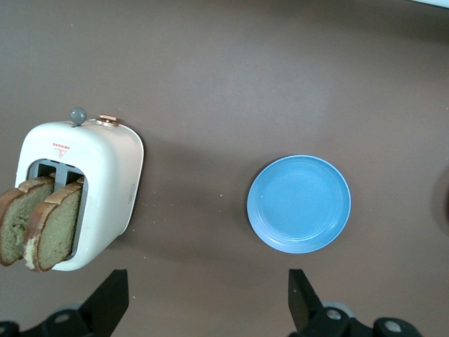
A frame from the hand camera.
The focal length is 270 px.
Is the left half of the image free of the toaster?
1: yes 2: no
2
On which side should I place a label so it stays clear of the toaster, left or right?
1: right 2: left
1
